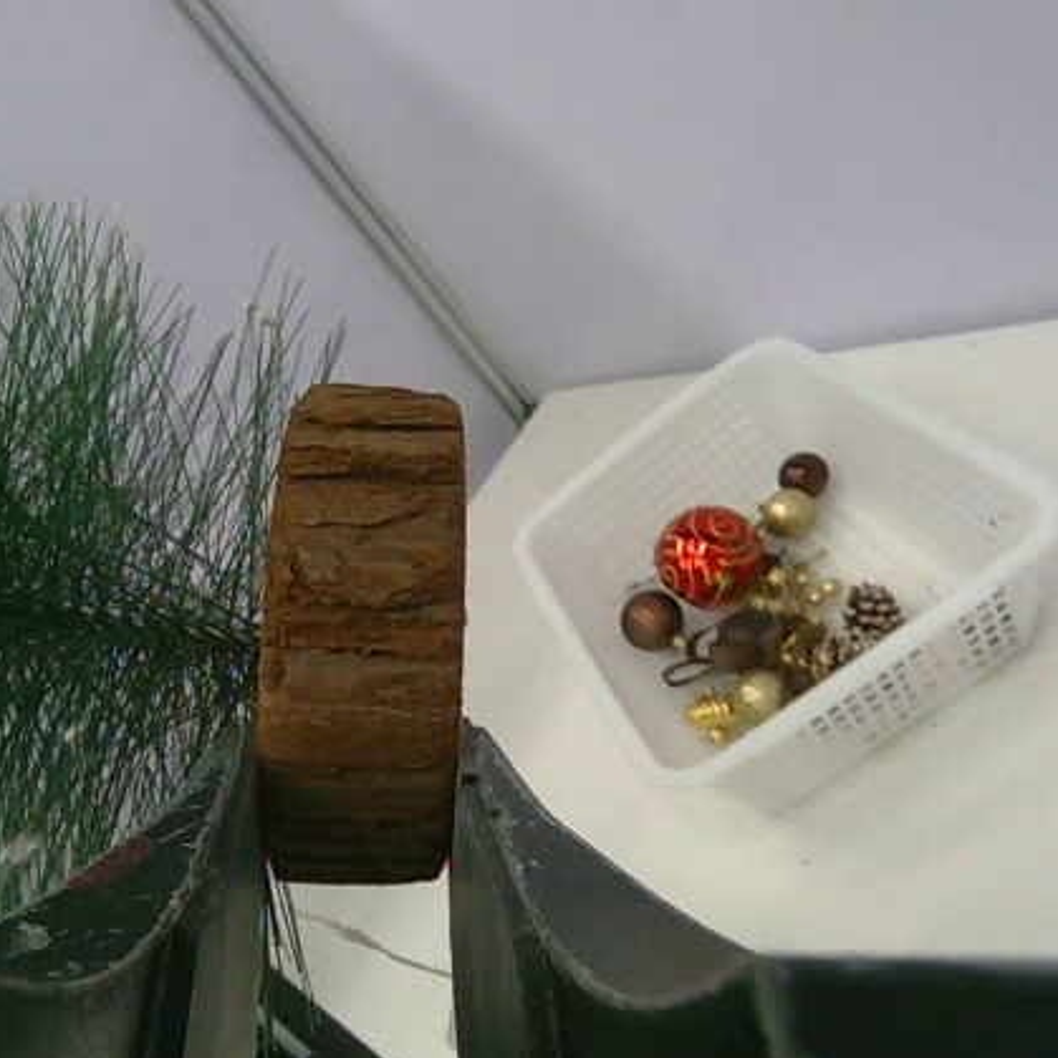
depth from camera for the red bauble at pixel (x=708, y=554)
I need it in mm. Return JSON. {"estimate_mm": 707}
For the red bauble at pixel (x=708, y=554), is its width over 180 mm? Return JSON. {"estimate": false}
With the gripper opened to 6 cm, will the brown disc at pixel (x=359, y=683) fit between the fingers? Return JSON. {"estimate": true}
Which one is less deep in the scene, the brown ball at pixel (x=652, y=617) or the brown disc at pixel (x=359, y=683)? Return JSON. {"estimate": "brown disc"}
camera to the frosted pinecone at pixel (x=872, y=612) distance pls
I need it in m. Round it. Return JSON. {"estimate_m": 0.62}
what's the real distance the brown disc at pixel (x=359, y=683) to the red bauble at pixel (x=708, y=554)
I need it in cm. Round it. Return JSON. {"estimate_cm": 63}
